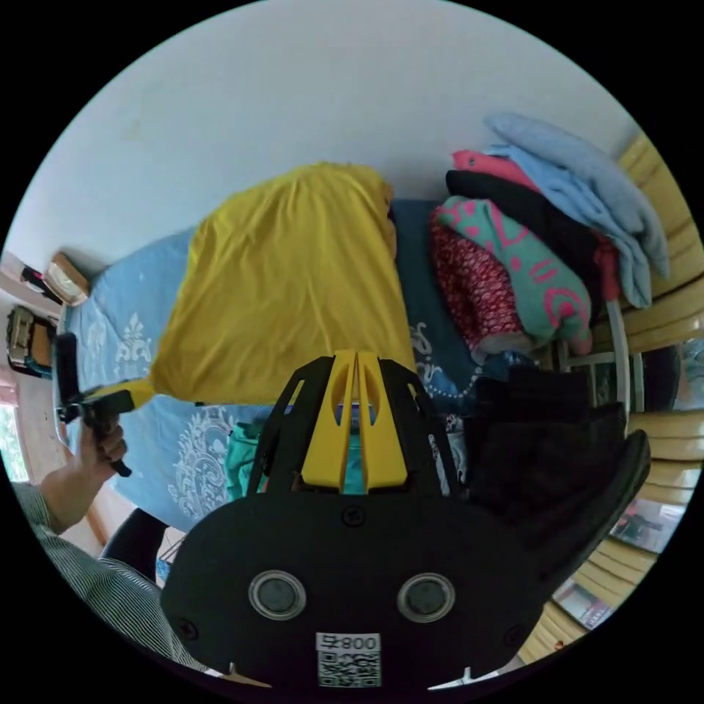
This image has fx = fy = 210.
### From where the camera stands, is the yellow short sleeve shirt at (293,284) or point (431,298) closer? Reply in plain English.
Of the two, the yellow short sleeve shirt at (293,284) and point (431,298), the one nearest the camera is the yellow short sleeve shirt at (293,284).

### From where the camera stands, is point (172,332) or point (419,299) closer? Reply in plain English.
Of the two, point (172,332) and point (419,299), the one nearest the camera is point (172,332).

### From where the camera stands, is point (207,358) or point (332,218) closer? Reply in plain English.
Of the two, point (207,358) and point (332,218), the one nearest the camera is point (207,358).

### Give the depth of point (496,220) relative to the camera. Reply in plain English.
From the look of it, point (496,220) is 29.4 centimetres from the camera.

### How far off is point (225,218) from whoever took this picture? Reply in plain English.
In this image, the depth of point (225,218) is roughly 29.8 centimetres.

### I need the actual distance from point (431,298) to the yellow short sleeve shirt at (293,284), not the on-screen one. Reply in plain English.
The 3D distance between point (431,298) and the yellow short sleeve shirt at (293,284) comes to 36.1 centimetres.

### How distant is point (332,218) from point (496,220)? Reply in plain English.
The distance separating point (496,220) and point (332,218) is roughly 32.0 centimetres.

